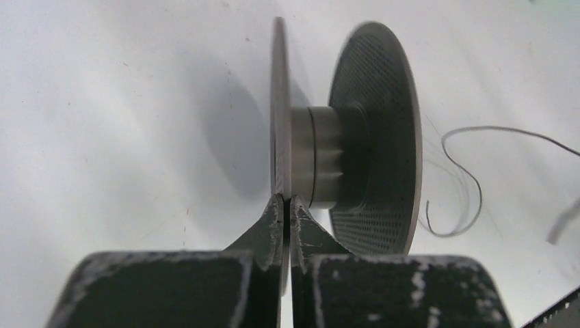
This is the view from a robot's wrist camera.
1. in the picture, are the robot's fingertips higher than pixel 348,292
yes
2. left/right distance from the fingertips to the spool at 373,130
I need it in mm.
right: 51
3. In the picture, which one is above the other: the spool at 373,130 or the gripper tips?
the spool at 373,130
